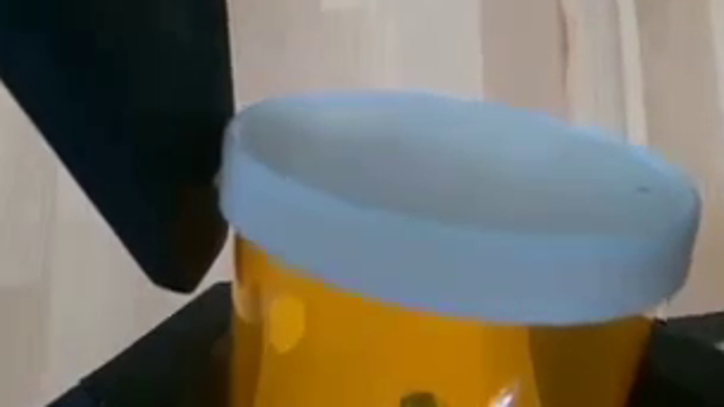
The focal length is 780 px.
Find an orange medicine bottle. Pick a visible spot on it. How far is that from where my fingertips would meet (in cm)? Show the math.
Where the fingertips would meet: at (397, 324), depth ≈ 10.9 cm
Orange medicine bottle: at (425, 389), depth ≈ 6.5 cm
Forward = object depth - fingertip depth = 6.5 - 10.9 = -4.4 cm
Right of the fingertips ≈ -0.2 cm
Down from the fingertips ≈ -0.2 cm
Straight-line distance = √(forward² + right² + down²) = √((-4.4)² + (-0.2)² + (-0.2)²) = 4.4 cm
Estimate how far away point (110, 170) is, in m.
0.071
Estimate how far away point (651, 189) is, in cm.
7.6
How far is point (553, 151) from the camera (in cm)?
8.5
